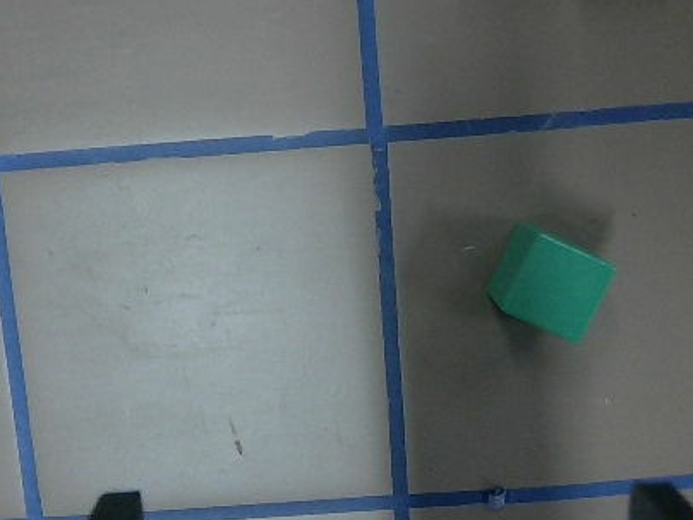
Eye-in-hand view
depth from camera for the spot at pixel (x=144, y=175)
49 centimeters

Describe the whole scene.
A pale, scuffed surface is divided into a grid by strips of blue tape. A green block sits in one of the sections on the right, with soft shadows around it. Dark tips, probably parts of a gripper, show at the bottom edge.

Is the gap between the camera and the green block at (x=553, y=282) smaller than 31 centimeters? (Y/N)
N

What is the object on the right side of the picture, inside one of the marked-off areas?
It is a green block.

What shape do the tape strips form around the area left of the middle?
They form a roughly rectangular outline.

